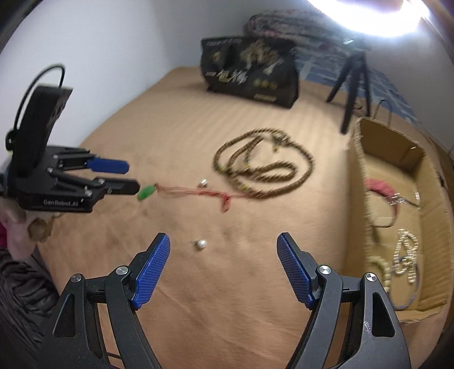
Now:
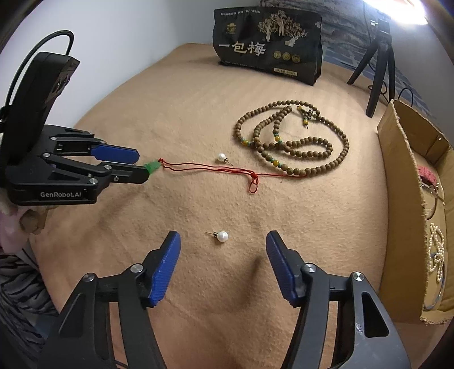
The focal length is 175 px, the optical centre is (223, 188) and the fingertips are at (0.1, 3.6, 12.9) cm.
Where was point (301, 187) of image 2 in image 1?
[265, 205]
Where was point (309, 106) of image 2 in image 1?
[281, 132]
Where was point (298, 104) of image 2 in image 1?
[271, 131]
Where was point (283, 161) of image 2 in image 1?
[251, 185]
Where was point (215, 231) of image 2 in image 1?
[197, 239]
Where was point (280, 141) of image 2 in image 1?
[250, 168]
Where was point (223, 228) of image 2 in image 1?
[203, 238]
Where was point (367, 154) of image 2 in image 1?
[332, 171]
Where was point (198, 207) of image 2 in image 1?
[184, 222]
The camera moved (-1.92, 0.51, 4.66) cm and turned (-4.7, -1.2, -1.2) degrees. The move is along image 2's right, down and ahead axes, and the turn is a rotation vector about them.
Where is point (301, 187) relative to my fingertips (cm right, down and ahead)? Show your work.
Match in image 1: (265, 205)
Lens distortion: too large to triangulate
Depth ≈ 14.9 cm
Right of the camera ≈ 7.1 cm
Down from the camera ≈ -0.1 cm
From the fingertips = (right, down, depth) - fingertips = (7.1, -0.1, 14.9) - (0.1, 3.6, 12.9) = (7.0, -3.7, 2.0) cm
Would the fingertips close on that exact spot? no
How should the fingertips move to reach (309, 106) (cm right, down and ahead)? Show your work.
Match in image 1: (281, 132)
Lens distortion: too large to triangulate
Depth ≈ 19.1 cm
Right of the camera ≈ 11.4 cm
Down from the camera ≈ -10.8 cm
From the fingertips = (right, down, depth) - fingertips = (11.4, -10.8, 19.1) - (0.1, 3.6, 12.9) = (11.3, -14.4, 6.2) cm
Would the fingertips close on that exact spot? no
